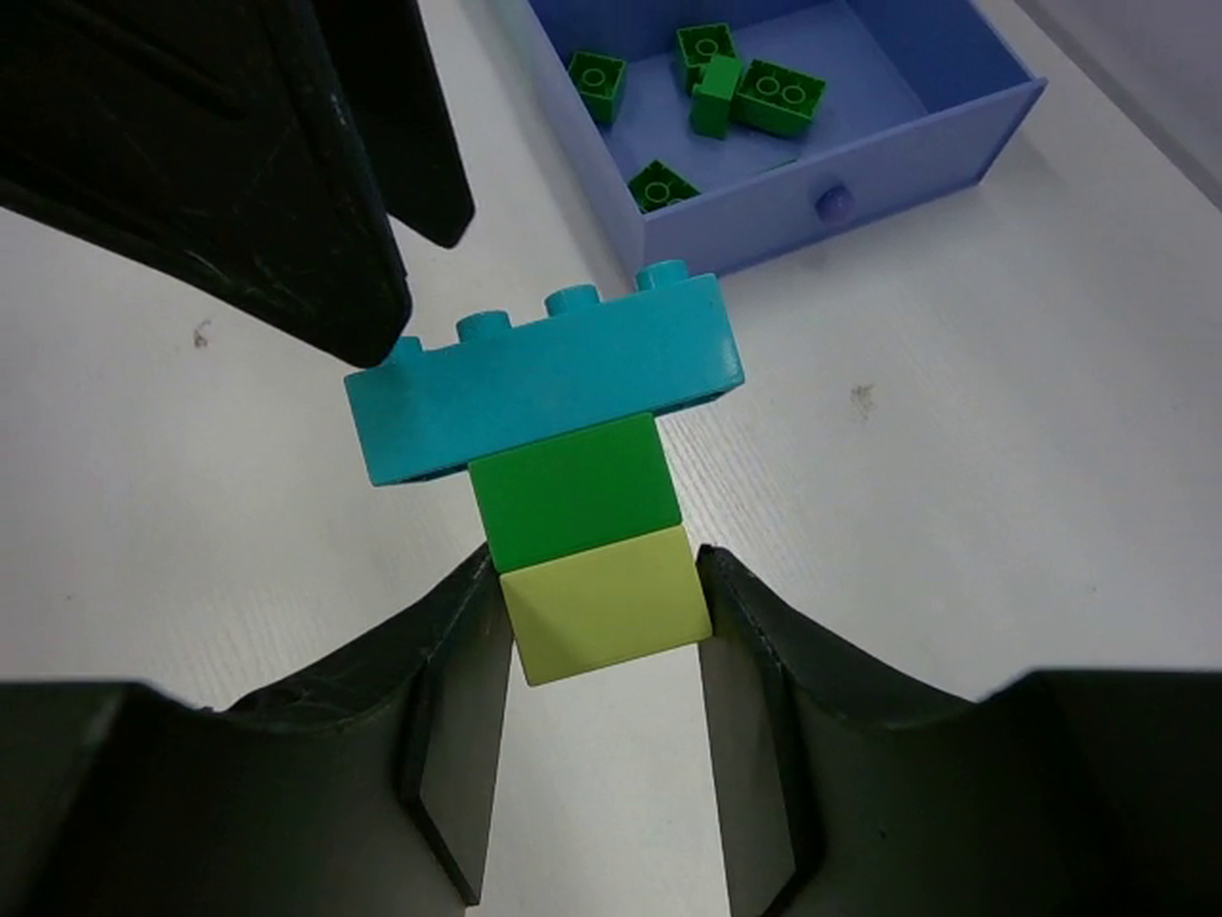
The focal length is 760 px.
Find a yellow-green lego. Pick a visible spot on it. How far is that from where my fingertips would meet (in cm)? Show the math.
Where the fingertips would meet: at (604, 561), depth ≈ 14.9 cm
Yellow-green lego: at (625, 600), depth ≈ 12.0 cm
Ahead = object depth − fingertip depth = 12.0 − 14.9 = -2.9 cm
Right of the fingertips ≈ 0.3 cm
Down from the fingertips ≈ 0.2 cm
Distance = √(ahead² + right² + down²) = √((-2.9)² + 0.3² + 0.2²) = 2.9 cm
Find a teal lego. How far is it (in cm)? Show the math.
Location: (652, 352)
Edges: (356, 423), (728, 319)
Span in the image = √((728 − 356)² + (423 − 319)²) = 386 px
Real span ≈ 6.2 cm
Depth = focal length × real span ÷ span in the image = 760 × 6.2 ÷ 386 = 12.2 cm
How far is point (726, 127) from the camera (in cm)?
43.7
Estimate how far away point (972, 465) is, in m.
0.38
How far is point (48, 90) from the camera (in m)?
0.08
